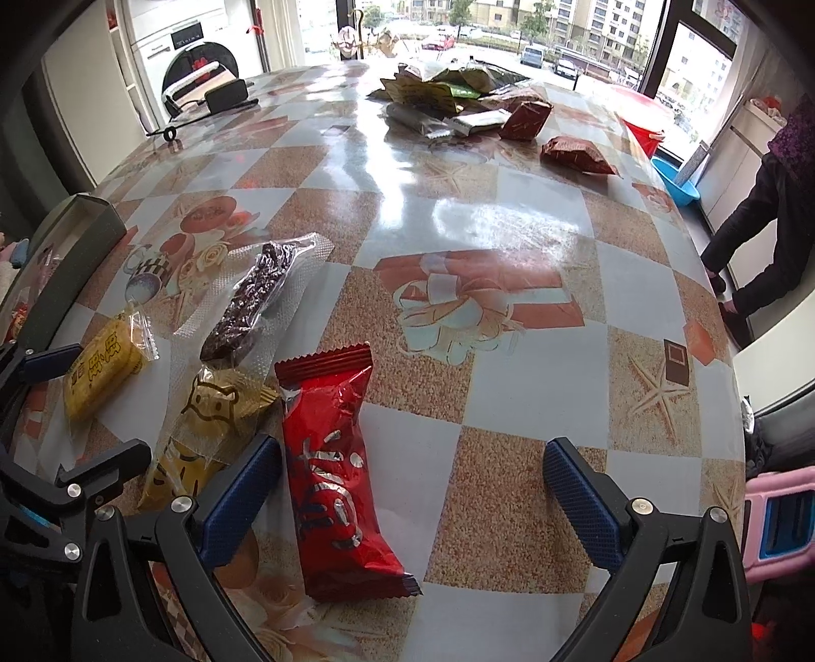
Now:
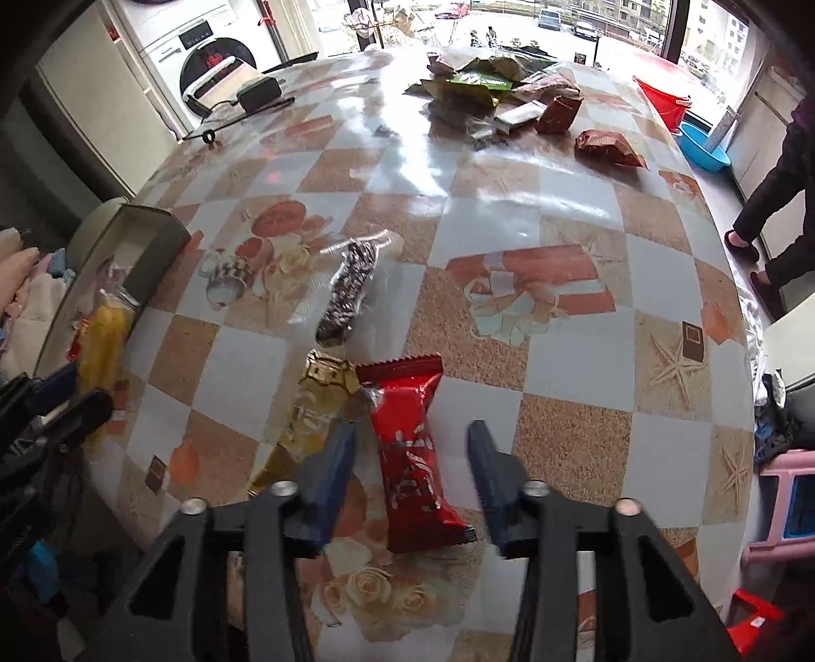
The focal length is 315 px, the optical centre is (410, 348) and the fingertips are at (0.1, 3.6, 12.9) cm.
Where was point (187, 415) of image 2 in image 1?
[89, 425]
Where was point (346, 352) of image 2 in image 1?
[235, 377]
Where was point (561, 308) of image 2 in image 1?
[516, 320]
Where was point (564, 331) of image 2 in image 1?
[520, 347]
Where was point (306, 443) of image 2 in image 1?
[186, 473]
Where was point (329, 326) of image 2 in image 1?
[216, 344]
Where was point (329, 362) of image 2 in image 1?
[214, 390]
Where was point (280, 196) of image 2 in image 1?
[216, 192]
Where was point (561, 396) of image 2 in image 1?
[513, 431]
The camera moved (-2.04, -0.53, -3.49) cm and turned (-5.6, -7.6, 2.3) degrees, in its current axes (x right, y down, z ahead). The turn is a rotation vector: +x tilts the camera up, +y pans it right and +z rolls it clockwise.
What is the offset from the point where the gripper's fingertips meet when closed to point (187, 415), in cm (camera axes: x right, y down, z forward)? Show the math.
In image 1: (89, 425)
Lens distortion: too large to triangulate
Depth by eye ≈ 16.9 cm
Right of the camera ≈ -15.0 cm
Down from the camera ≈ 4.5 cm
Offset = (right, down, depth) - fingertips = (-15.0, 4.5, 16.9) - (0.1, 3.6, 12.9) = (-15.1, 0.9, 4.0) cm
Between the fingers? no
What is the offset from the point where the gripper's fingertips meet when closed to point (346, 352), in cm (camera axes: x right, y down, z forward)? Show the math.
In image 1: (235, 377)
Lens distortion: too large to triangulate
Depth by eye ≈ 16.9 cm
Right of the camera = (x - centre x) * depth / focal length = (346 - 410) * 16.9 / 315 = -3.4 cm
Down from the camera = (y - centre y) * depth / focal length = (352 - 348) * 16.9 / 315 = 0.2 cm
Offset = (right, down, depth) - fingertips = (-3.4, 0.2, 16.9) - (0.1, 3.6, 12.9) = (-3.5, -3.4, 4.0) cm
Between the fingers? no
